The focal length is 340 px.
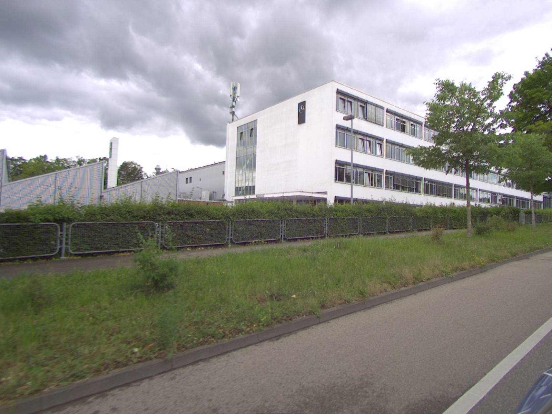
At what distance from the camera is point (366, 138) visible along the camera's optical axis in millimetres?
39142

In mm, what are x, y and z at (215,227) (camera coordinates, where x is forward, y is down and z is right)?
(11729, 685, -2055)

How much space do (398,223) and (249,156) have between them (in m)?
32.0

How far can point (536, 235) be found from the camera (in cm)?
1442

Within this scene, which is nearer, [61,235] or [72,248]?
[61,235]

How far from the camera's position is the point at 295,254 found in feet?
24.0

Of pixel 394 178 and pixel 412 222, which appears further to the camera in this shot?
pixel 394 178

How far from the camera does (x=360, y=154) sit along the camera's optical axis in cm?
3824

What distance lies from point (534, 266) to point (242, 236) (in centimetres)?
869

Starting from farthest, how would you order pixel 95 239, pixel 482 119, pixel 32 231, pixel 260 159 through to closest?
1. pixel 260 159
2. pixel 482 119
3. pixel 95 239
4. pixel 32 231

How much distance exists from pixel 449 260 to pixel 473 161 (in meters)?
7.31

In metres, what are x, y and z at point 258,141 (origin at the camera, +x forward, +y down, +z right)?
(46.48, -8.60, -2.34)

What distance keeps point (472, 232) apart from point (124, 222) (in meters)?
12.2

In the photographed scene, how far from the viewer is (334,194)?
1401 inches

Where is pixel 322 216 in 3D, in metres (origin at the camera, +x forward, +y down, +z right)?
(15.03, 0.41, 2.06)

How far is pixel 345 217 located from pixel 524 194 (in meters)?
72.8

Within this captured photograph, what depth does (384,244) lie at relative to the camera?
9.31 meters

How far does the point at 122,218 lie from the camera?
9826 mm

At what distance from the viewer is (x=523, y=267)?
846 centimetres

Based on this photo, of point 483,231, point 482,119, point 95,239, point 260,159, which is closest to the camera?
point 95,239

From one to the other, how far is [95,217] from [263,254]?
5124 mm

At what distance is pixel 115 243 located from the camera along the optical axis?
9.77 meters

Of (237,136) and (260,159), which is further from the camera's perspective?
(237,136)
